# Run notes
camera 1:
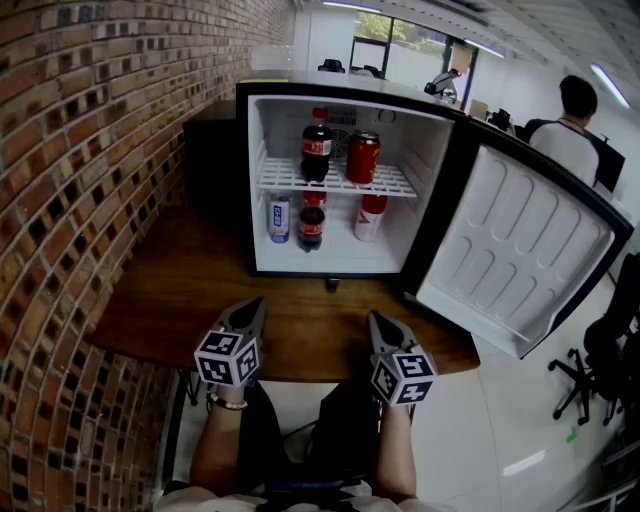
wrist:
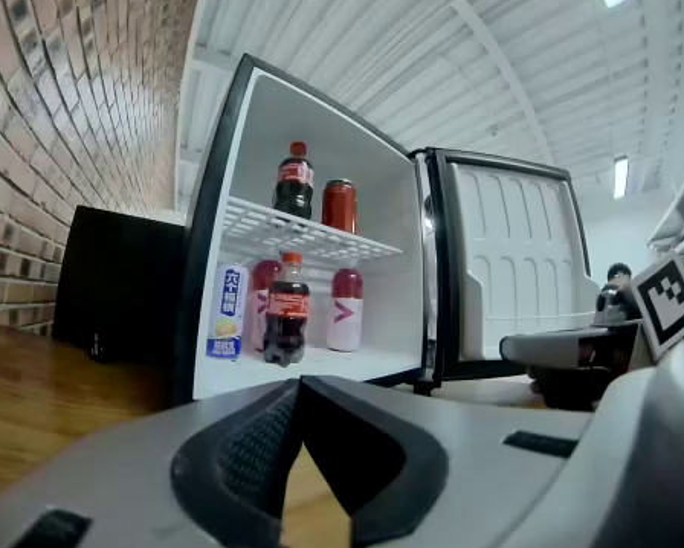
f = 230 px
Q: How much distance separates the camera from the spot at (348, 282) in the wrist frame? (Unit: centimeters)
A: about 45.8 cm
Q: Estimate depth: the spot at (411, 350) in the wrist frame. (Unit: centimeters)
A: about 43.0 cm
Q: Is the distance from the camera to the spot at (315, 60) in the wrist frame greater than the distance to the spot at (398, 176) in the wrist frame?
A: yes
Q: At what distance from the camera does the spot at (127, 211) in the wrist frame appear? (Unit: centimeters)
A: about 93.7 cm
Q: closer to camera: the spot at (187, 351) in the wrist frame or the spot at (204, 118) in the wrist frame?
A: the spot at (187, 351) in the wrist frame
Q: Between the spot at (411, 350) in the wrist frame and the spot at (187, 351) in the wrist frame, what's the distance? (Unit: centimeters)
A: about 37.9 cm
